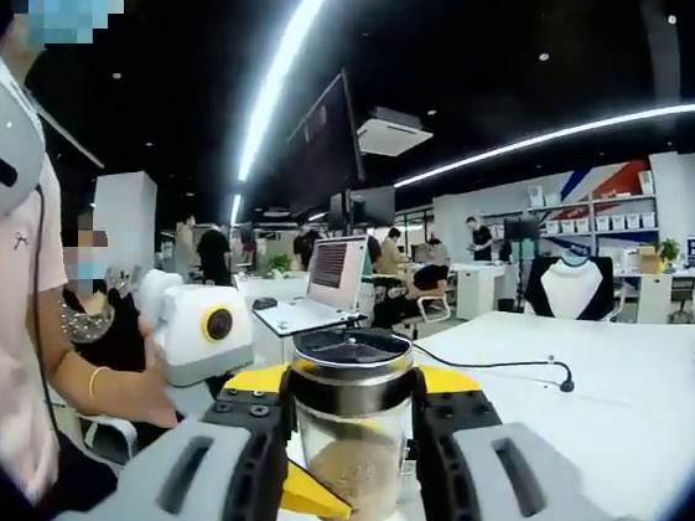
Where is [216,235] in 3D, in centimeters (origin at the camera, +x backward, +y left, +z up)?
(-324.7, 179.7, 33.5)

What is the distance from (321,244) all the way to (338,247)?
5.45 inches

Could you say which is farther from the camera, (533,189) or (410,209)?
(410,209)

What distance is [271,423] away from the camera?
6.3cm

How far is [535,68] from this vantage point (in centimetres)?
155.9

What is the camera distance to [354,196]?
2168mm

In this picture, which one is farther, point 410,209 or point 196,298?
point 410,209

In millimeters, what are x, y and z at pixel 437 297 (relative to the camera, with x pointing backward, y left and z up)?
(-2110, -764, -314)

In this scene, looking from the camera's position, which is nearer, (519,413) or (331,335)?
(331,335)

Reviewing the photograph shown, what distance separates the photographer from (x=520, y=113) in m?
2.435

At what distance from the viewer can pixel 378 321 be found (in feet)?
7.522

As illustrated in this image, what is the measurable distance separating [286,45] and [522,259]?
387.0 cm

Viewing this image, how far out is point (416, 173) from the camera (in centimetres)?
459.4

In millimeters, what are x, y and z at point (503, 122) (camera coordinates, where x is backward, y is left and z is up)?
(-2733, -2133, 1872)

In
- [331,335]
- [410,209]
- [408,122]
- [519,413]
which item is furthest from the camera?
[410,209]

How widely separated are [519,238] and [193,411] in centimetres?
401.8

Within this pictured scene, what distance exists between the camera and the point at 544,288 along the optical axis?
0.955m

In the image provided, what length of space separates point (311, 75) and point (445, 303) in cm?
252.9

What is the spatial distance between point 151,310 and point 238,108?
3.192m

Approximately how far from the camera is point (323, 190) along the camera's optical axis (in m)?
0.808

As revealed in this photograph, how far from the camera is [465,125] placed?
2987 millimetres

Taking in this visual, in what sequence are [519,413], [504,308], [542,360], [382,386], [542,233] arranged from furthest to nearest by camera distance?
[542,233] > [504,308] > [542,360] > [519,413] > [382,386]

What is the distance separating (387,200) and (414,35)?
1.497 metres
